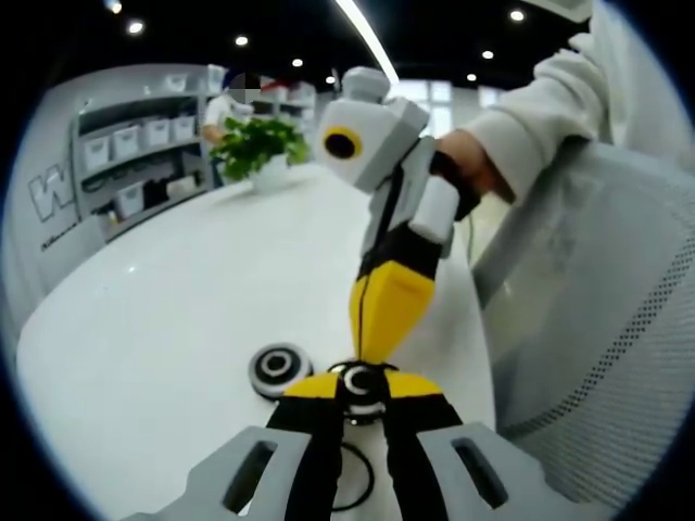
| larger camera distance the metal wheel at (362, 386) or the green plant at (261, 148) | the green plant |
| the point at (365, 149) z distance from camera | 14.2 centimeters |
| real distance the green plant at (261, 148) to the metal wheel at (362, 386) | 76.3 centimeters |
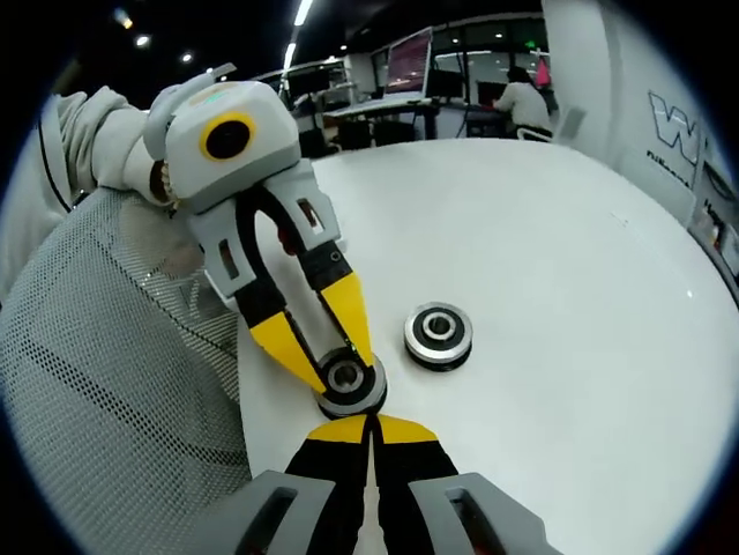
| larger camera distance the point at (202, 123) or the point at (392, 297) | the point at (392, 297) |
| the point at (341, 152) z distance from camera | 305.5 centimeters |
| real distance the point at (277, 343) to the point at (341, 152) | 361.3 centimeters |
